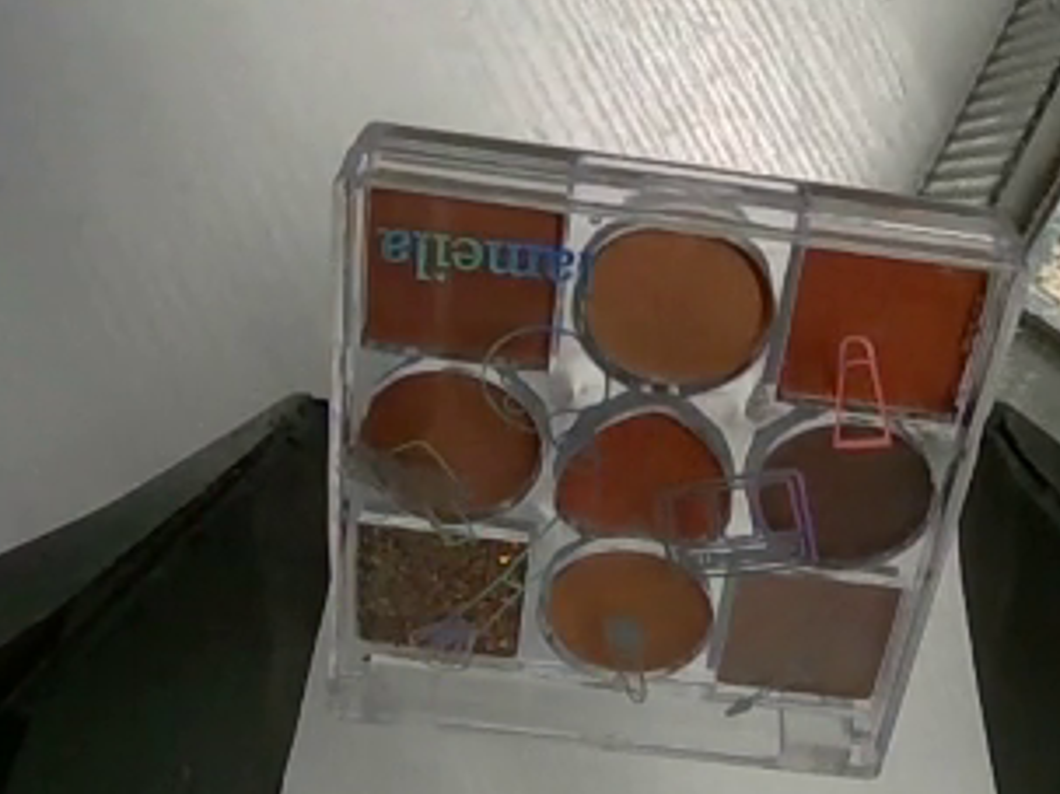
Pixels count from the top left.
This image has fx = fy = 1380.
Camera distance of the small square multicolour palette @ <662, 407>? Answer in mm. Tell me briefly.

The camera sees the small square multicolour palette @ <662, 407> at a depth of 140 mm.

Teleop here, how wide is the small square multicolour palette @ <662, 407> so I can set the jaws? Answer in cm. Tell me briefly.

In reality, the small square multicolour palette @ <662, 407> is 6.5 cm wide.

